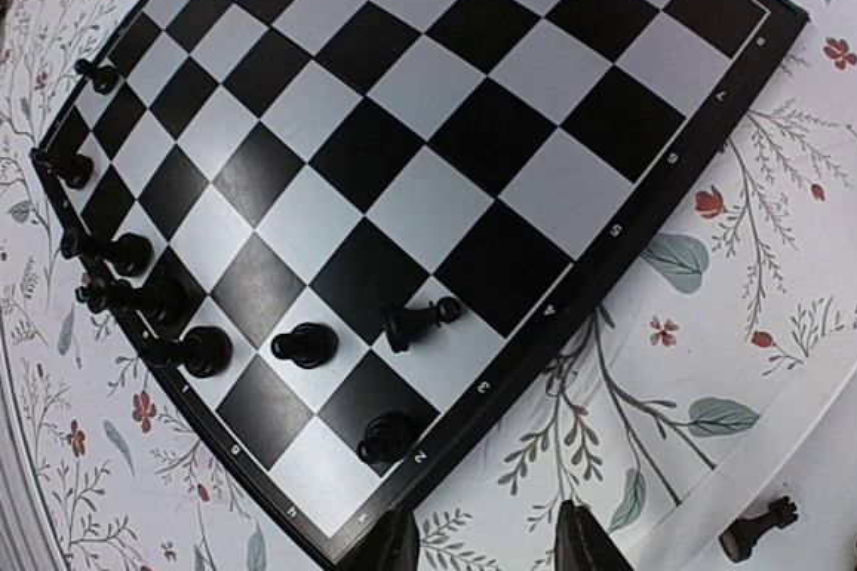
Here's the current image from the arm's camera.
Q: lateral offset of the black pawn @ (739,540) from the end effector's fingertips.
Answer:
8.6 centimeters right
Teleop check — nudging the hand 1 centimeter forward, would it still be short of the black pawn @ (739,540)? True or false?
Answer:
true
